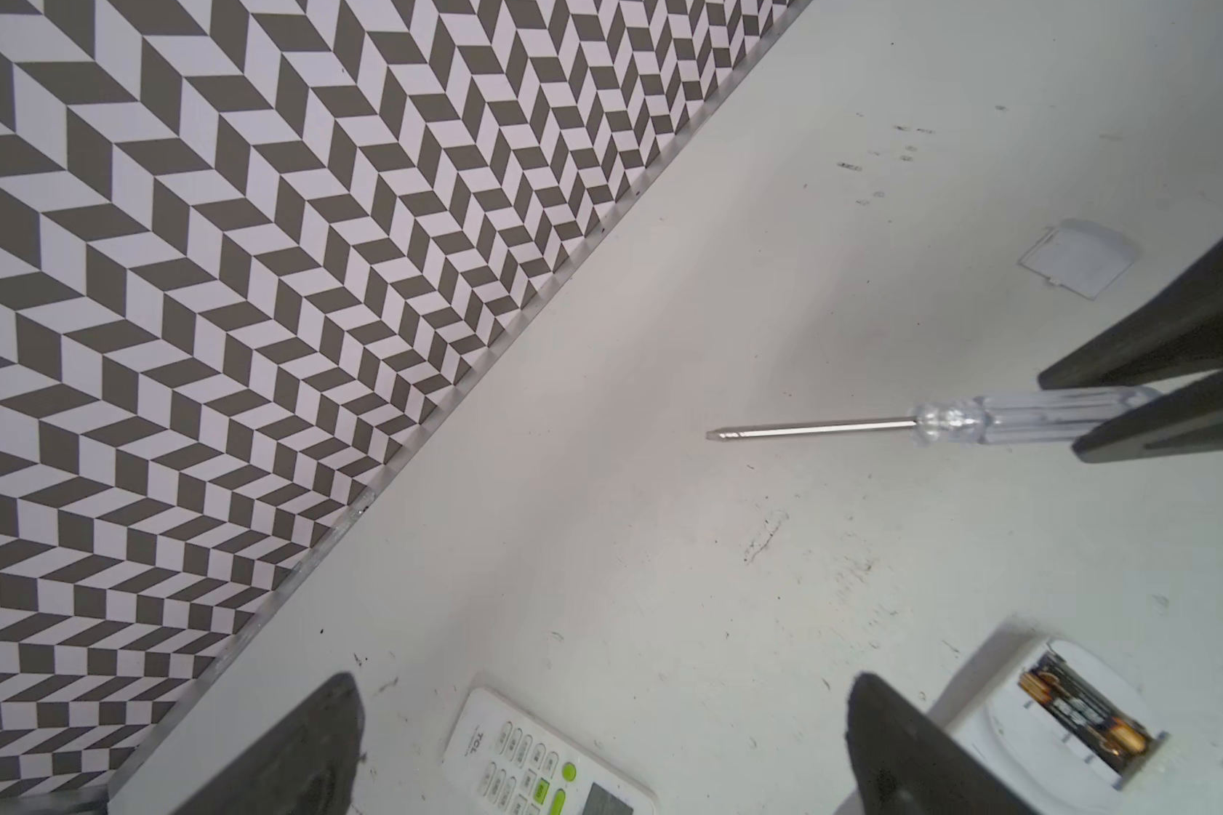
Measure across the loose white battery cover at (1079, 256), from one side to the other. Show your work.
Actual size ~ 5.3 cm
Opposite edges: (1059, 288), (1100, 224)
Size in pixels = sqrt((1100 - 1059)**2 + (288 - 224)**2) = 76 px
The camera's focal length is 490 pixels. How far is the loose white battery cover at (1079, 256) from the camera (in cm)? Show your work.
Distance from the camera = focal length * actual size / size in pixels = 490 * 5.3 / 76 = 34.2 cm
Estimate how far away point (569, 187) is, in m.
0.466
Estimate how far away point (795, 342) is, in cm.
37.2
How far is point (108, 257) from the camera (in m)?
0.280
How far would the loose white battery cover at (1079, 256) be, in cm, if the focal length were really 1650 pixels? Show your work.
Distance from the camera = focal length * actual size / size in pixels = 1650 * 5.3 / 76 = 115.1 cm
